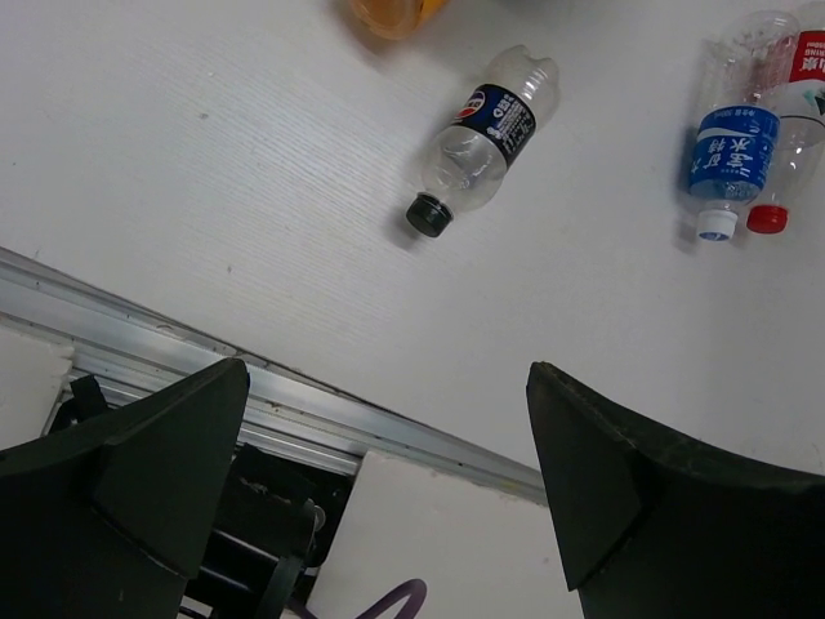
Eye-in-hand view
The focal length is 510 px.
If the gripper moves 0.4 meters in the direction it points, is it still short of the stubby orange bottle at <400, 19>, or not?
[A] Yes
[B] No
B
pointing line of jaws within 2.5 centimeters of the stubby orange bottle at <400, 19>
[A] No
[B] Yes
B
